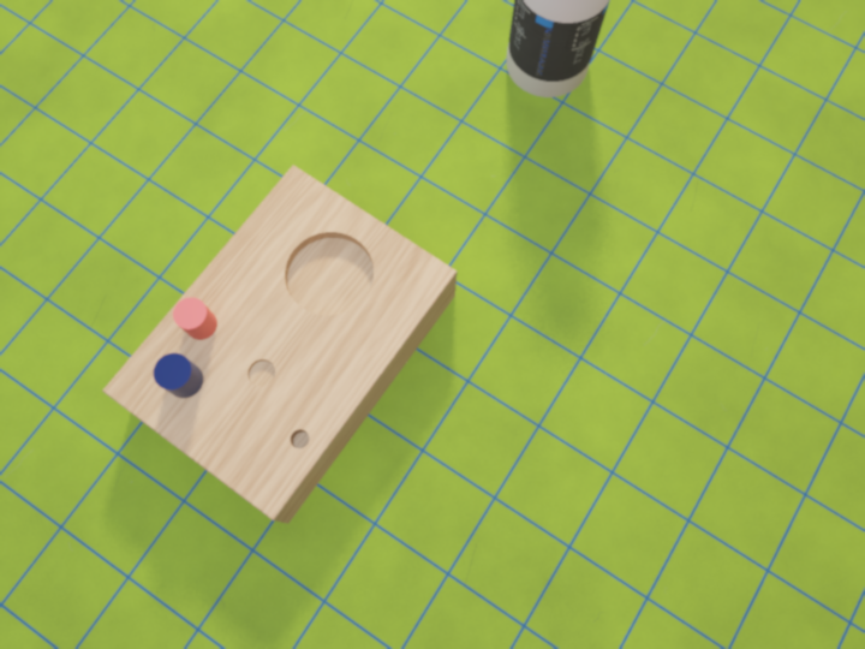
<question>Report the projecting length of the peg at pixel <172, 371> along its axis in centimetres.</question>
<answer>2 cm</answer>
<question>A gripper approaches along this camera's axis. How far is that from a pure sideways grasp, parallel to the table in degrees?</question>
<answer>73 degrees</answer>
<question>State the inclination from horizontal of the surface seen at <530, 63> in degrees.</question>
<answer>90 degrees</answer>
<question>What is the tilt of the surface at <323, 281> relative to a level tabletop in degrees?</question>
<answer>0 degrees</answer>
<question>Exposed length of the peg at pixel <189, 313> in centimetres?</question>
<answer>2 cm</answer>
